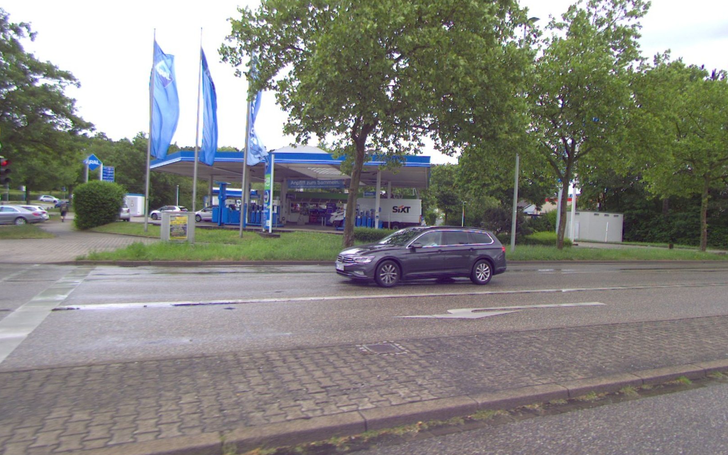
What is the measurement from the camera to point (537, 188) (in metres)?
42.9

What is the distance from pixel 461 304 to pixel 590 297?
3.21 meters

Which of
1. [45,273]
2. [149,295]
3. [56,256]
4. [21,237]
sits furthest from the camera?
[21,237]

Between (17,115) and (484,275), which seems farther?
(17,115)

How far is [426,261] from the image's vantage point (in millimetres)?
11151

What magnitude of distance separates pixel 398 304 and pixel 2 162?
13569 millimetres

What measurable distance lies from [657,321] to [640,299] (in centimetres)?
288

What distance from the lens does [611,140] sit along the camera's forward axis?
19.5 m

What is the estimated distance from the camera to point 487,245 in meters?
11.8

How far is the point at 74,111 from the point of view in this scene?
22266 mm

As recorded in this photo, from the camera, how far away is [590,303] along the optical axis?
8.71 meters

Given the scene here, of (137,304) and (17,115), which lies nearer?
(137,304)

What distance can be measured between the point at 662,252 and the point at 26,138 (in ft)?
112

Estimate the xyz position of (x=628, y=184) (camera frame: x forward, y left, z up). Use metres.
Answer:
(47.12, -27.33, 4.30)

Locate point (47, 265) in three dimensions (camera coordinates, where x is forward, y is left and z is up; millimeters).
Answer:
(11186, 8142, -947)

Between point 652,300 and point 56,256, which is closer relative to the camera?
point 652,300

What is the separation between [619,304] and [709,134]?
30.6 meters

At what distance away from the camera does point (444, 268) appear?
11.3 metres

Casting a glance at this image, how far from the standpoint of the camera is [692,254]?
25816 mm

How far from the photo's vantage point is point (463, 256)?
1154 cm

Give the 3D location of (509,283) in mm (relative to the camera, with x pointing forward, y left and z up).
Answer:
(11250, -3614, -1334)

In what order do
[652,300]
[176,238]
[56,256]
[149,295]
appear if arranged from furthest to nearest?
[176,238] → [56,256] → [652,300] → [149,295]

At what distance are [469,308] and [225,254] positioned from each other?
9.62m
